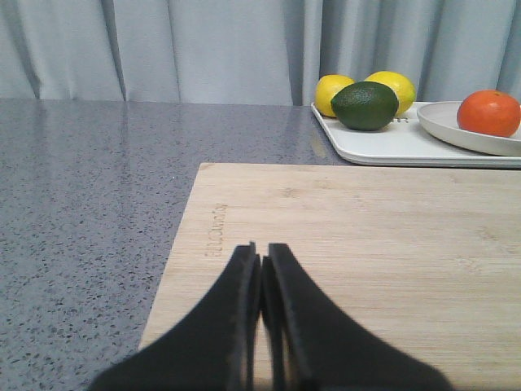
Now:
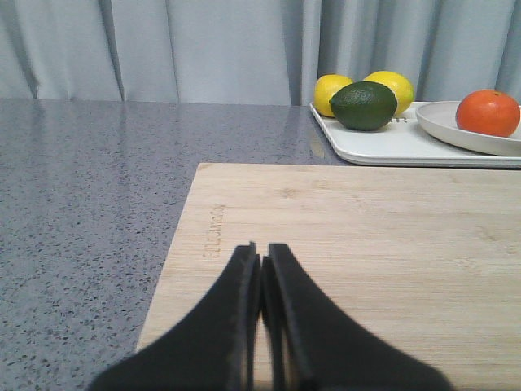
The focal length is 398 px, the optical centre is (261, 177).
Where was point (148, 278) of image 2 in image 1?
[151, 277]
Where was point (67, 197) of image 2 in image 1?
[70, 196]
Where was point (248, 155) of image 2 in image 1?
[250, 155]
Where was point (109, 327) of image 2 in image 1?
[112, 325]
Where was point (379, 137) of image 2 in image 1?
[381, 137]
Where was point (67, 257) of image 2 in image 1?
[70, 256]
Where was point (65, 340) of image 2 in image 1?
[68, 338]
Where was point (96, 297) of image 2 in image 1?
[99, 296]
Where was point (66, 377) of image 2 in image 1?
[69, 375]
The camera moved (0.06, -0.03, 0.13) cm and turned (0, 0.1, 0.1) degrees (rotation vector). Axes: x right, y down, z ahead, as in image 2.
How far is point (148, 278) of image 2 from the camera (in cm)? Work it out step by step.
In image 1: (151, 277)
Lens distortion: small
Corrected for the turn = (151, 277) rotated by (0, -0.1, -0.1) degrees = (150, 277)
Shift in x = 150 - 148 = 2 px, too small to triangulate
Depth by eye ≈ 24.4 cm
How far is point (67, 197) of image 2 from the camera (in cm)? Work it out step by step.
In image 1: (70, 196)
Lens distortion: small
Corrected for the turn = (70, 196) rotated by (0, -0.1, -0.1) degrees = (69, 196)
Shift in x = 69 - 67 = 2 px, too small to triangulate
Depth by eye ≈ 34.2 cm
